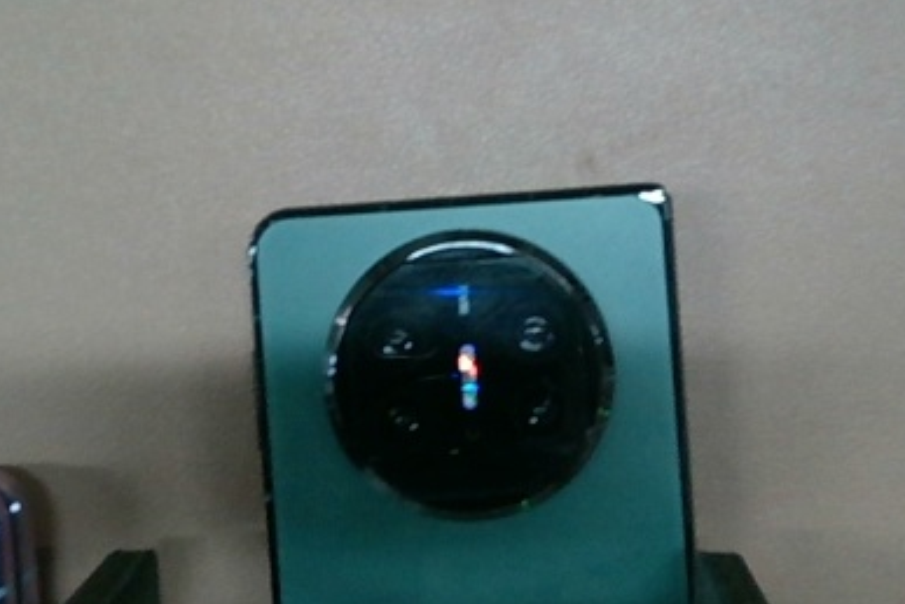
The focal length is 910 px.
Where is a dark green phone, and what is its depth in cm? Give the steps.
Position in the image: (473, 420)
Endpoints: (269, 511), (686, 481)
Apparent span = √((686 - 269)² + (511 - 481)²) = 418 px
Real span ≈ 6.9 cm
Depth = focal length · real span / apparent span = 910 · 6.9 / 418 = 15.0 cm
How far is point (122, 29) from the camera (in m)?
0.159
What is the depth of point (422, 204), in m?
0.150
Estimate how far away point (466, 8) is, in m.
0.161
